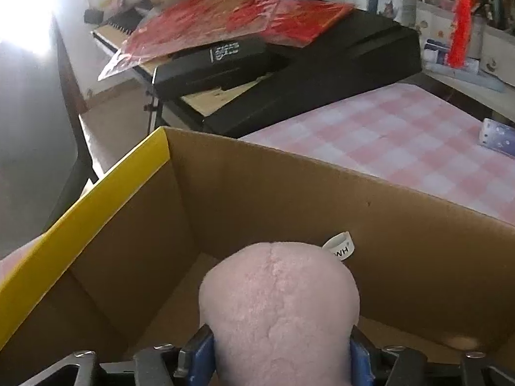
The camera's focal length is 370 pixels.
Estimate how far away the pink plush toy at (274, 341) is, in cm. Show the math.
Real size ≈ 4.6 cm
Endpoints: (216, 347), (350, 334)
Size in the image = √((350 − 216)² + (347 − 334)²) = 135 px
Depth = focal length × real size / size in the image = 370 × 4.6 / 135 = 12.6 cm
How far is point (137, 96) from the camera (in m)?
2.104
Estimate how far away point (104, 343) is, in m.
0.209
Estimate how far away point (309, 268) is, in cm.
12.9
